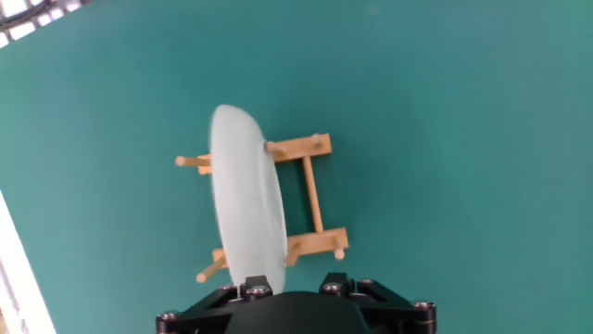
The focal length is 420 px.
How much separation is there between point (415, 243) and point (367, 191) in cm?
8.2

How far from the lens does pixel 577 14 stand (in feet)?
1.56

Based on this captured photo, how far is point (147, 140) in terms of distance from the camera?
51.6cm

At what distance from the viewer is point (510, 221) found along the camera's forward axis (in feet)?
1.58

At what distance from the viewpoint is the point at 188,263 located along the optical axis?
1.676 feet

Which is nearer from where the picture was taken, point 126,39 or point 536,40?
point 536,40

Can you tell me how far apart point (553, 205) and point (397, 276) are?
0.19m

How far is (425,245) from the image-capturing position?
489mm

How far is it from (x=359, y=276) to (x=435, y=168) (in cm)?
15.4

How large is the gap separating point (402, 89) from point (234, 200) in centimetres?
27.5

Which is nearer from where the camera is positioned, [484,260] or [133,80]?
[484,260]

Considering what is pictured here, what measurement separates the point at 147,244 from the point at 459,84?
1.371 feet

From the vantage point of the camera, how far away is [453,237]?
0.49 meters

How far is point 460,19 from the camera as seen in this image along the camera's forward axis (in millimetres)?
487

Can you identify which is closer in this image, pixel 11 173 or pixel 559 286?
pixel 559 286

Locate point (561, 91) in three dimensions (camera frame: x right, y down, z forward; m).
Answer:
(0.298, -0.093, 0.478)

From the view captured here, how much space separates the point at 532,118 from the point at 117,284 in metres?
0.53

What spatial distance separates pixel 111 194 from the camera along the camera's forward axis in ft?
1.70

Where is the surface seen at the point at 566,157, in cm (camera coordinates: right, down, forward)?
(30.3, -1.8, 47.8)

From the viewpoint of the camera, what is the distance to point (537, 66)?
48.0cm

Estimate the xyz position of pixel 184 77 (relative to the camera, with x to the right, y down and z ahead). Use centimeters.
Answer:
(-14.1, -11.7, 51.3)
